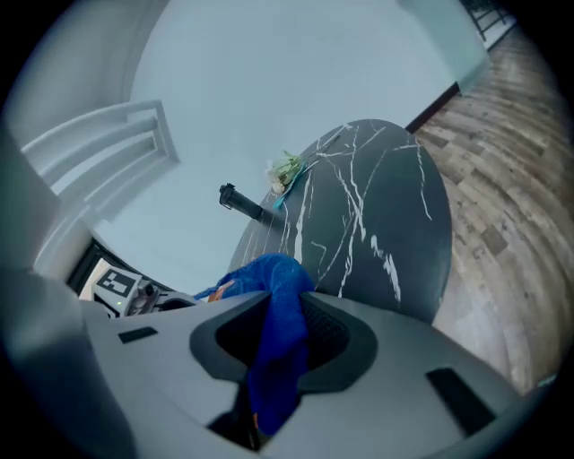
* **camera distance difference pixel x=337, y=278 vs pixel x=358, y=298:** 1.2 inches
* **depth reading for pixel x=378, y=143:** 6.9 inches
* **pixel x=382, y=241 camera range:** 4.4 inches
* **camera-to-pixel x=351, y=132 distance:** 10.6 inches
